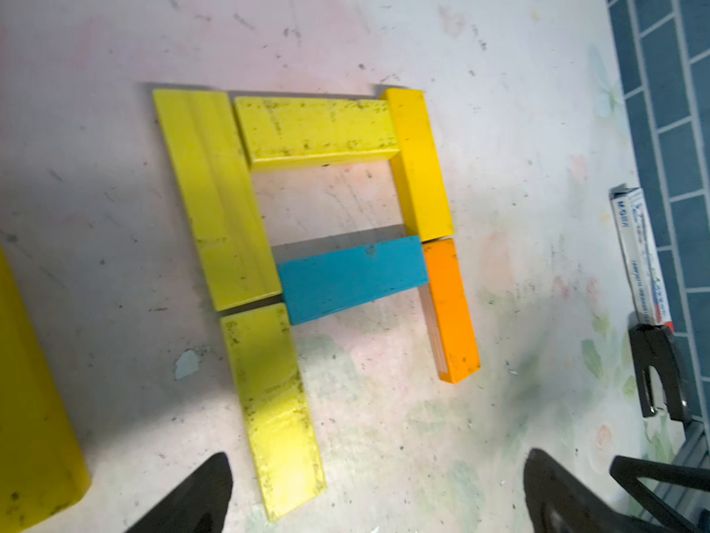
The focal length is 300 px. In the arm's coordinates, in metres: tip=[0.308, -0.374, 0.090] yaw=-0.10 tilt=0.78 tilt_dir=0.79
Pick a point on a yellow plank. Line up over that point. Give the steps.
Yellow plank: pixel (279, 406)
Where the gripper would land: (312, 408)
Offset right in the picture ≈ -0.016 m
Offset up in the picture ≈ 0.002 m
Picture right, in the arm's axes = (cos(yaw), sin(yaw)) = (cos(-0.10), sin(-0.10)) = (0.995, -0.100)
Picture up, in the arm's axes = (-sin(yaw), cos(yaw)) = (0.100, 0.995)
Move = offset right × picture right + offset up × picture up = -0.016 × (0.995, -0.100) + 0.002 × (0.100, 0.995) = (-0.016, 0.004) m
Goal = tip + move = (0.308, -0.374) + (-0.016, 0.004) = (0.292, -0.370) m
Length of the move = √((-0.016)² + 0.004²) = 0.016 m
Already lined up (within 0.02 m)? 0.016 < 0.02, so yes
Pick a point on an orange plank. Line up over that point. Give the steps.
Orange plank: pixel (452, 310)
Where the gripper would land: (312, 408)
Offset right in the picture ≈ 0.094 m
Offset up in the picture ≈ 0.046 m
Picture right, in the arm's axes = (cos(yaw), sin(yaw)) = (cos(-0.10), sin(-0.10)) = (0.995, -0.100)
Picture up, in the arm's axes = (-sin(yaw), cos(yaw)) = (0.100, 0.995)
Move = offset right × picture right + offset up × picture up = 0.094 × (0.995, -0.100) + 0.046 × (0.100, 0.995) = (0.098, 0.036) m
Goal = tip + move = (0.308, -0.374) + (0.098, 0.036) = (0.406, -0.338) m
Length of the move = √(0.098² + 0.036²) = 0.104 m
Already lined up (within 0.02 m)? 0.104 ≥ 0.02, so no
